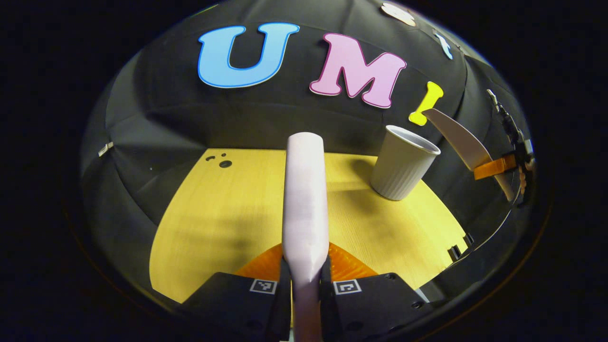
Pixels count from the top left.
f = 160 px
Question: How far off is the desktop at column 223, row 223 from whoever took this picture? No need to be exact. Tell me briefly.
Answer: 14 inches.

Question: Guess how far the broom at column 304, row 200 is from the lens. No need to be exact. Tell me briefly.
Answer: Roughly 4 inches.

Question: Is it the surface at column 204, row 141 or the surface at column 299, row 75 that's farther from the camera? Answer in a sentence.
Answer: The farther one is the surface at column 204, row 141.

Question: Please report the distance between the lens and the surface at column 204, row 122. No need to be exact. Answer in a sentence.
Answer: That's 19 inches.

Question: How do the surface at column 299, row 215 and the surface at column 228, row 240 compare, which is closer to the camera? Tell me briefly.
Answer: Looks like the surface at column 299, row 215.

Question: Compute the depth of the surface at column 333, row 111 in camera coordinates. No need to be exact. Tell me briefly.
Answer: Depth: 21 inches.

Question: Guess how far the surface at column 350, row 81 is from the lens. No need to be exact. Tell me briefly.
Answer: 17 inches.

